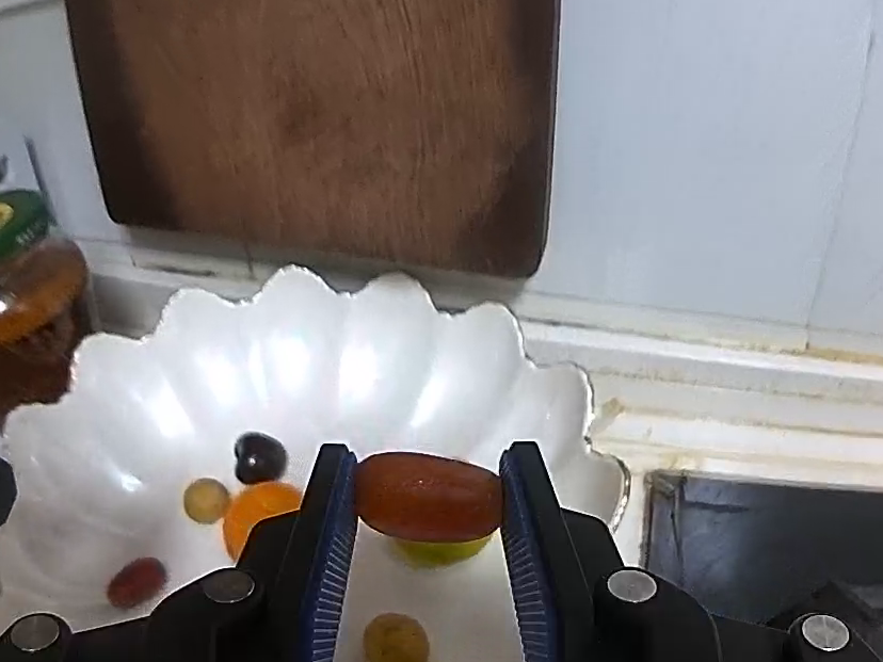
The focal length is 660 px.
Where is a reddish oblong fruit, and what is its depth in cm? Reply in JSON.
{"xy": [408, 496], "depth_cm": 11.2}
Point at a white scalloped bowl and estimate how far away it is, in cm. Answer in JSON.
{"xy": [308, 361], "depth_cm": 36.7}
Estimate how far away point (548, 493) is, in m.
0.103
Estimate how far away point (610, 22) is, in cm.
26.9
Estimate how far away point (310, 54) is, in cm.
28.6
